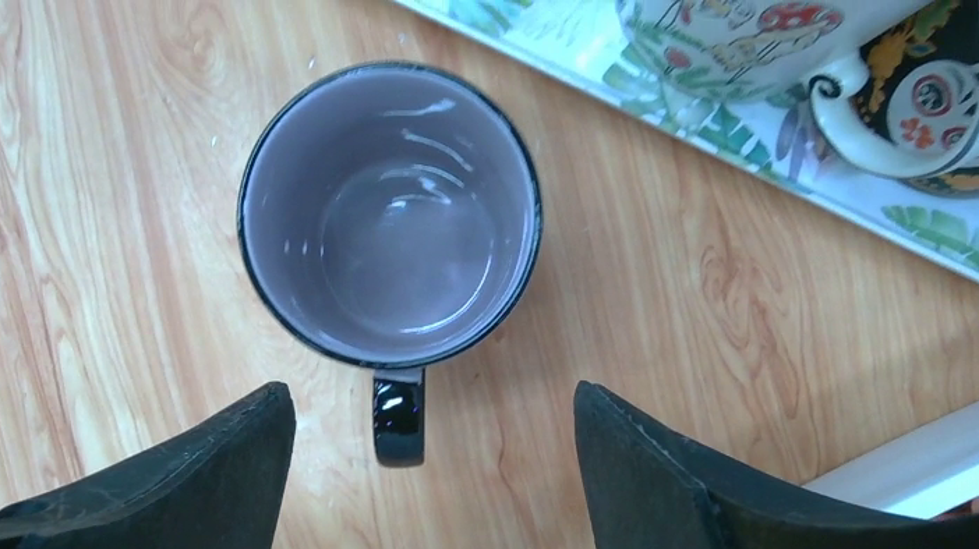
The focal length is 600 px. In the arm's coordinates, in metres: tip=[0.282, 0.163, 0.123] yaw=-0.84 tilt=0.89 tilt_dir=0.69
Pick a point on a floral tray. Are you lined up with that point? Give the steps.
Floral tray: pixel (558, 35)
Going straight down, the gripper lands at: (412, 391)
Offset right in the image ≈ 0.062 m
Offset up in the image ≈ 0.143 m
Image right, in the arm's axes = (cos(yaw), sin(yaw)) = (cos(-0.84), sin(-0.84)) = (0.667, -0.745)
Image up, in the arm's axes = (-sin(yaw), cos(yaw)) = (0.745, 0.667)
Move = offset right × image right + offset up × image up = 0.062 × (0.667, -0.745) + 0.143 × (0.745, 0.667) = (0.148, 0.049) m
Goal = tip + move = (0.282, 0.163) + (0.148, 0.049) = (0.430, 0.212) m
Length of the move = √(0.148² + 0.049²) = 0.156 m
Lined up (within 0.02 m)? 0.156 ≥ 0.02, so no
